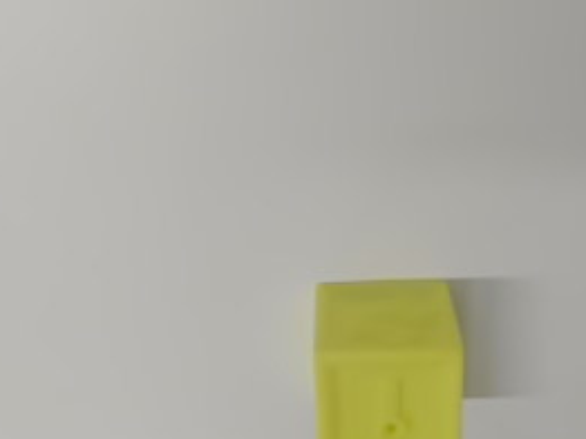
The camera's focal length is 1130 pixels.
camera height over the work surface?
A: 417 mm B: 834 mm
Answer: A
